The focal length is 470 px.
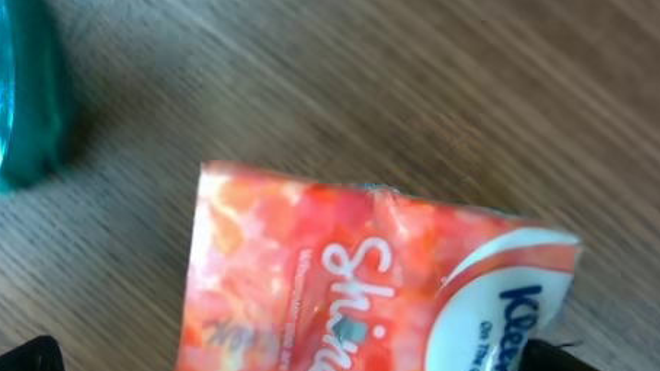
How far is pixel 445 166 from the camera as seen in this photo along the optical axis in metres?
0.115

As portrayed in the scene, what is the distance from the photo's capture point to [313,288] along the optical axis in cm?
9.0

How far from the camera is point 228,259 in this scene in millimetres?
91

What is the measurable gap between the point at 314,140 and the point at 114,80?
5.4 cm

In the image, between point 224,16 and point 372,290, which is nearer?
point 372,290

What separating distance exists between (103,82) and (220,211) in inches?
2.20

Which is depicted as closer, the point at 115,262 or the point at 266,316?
the point at 266,316

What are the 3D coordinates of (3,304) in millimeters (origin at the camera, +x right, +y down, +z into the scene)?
(-96, 35, 130)

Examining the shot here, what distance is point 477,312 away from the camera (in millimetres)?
89

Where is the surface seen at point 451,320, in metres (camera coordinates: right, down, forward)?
(0.022, 0.025, 0.089)

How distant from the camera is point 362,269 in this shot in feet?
0.293

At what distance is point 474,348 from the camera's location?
0.089 meters

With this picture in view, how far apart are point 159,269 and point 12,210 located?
4.6cm

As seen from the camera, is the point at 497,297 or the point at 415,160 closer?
the point at 497,297

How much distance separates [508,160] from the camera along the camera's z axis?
0.375 ft

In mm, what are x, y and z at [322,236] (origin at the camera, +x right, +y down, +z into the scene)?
(-2, 10, 89)

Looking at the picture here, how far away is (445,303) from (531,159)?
45 mm

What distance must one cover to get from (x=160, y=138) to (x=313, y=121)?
40mm

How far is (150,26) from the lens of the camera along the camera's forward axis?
0.377 ft

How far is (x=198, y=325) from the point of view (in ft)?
0.307
